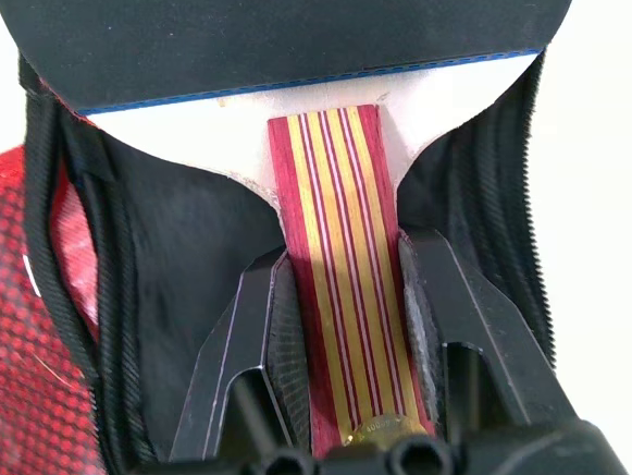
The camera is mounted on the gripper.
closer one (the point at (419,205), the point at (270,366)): point at (270,366)
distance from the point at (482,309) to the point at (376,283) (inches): 1
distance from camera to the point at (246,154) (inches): 4
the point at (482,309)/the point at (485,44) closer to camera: point at (482,309)
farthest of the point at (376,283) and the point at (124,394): point at (124,394)
